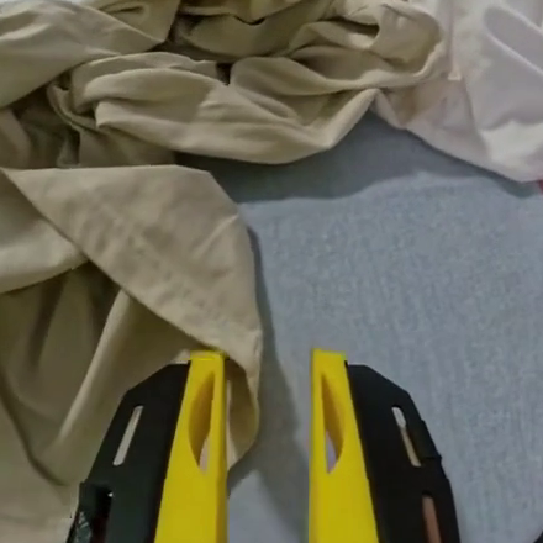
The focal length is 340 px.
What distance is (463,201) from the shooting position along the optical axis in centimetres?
26.9

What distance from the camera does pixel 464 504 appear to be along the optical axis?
7.07 inches

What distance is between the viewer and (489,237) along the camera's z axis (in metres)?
0.256

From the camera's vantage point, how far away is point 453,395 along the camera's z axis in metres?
0.211

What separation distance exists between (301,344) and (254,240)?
8.7 centimetres

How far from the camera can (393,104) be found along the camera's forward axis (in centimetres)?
28.3

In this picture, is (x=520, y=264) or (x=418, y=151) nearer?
(x=520, y=264)

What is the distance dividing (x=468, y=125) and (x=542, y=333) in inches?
7.53

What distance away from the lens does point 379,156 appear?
0.288 m

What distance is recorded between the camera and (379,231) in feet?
0.855

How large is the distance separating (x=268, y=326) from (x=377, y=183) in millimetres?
148

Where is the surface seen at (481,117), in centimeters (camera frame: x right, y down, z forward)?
(18.6, -15.2, 27.4)

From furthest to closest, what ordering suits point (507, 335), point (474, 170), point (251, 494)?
point (474, 170)
point (507, 335)
point (251, 494)

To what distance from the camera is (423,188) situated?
0.274m

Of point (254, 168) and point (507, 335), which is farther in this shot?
point (254, 168)

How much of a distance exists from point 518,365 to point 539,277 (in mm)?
82

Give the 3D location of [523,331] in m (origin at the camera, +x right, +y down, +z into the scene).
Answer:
(0.198, 0.034, 0.225)

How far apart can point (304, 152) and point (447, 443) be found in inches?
9.19

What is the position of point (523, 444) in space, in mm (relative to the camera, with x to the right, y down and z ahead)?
(194, 116, 193)

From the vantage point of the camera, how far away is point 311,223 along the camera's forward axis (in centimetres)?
26.5

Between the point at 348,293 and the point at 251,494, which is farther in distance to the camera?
the point at 348,293

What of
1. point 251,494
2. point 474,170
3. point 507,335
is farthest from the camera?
point 474,170

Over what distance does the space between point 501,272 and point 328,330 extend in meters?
0.153
